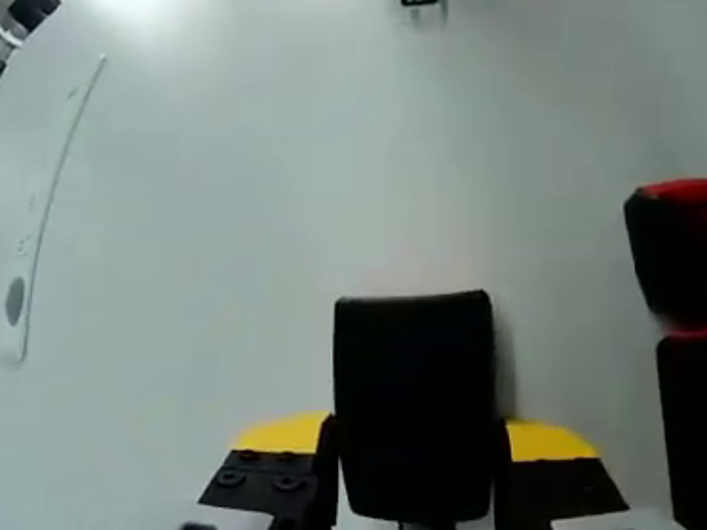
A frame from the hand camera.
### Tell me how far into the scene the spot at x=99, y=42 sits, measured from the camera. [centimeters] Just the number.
31.7

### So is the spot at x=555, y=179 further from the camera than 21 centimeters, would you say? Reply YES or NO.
NO

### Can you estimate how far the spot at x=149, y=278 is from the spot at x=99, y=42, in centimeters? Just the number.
31.5

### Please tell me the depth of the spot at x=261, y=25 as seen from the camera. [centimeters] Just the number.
22.8

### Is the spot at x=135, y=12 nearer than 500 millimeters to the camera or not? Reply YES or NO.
YES

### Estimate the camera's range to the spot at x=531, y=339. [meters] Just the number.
0.131

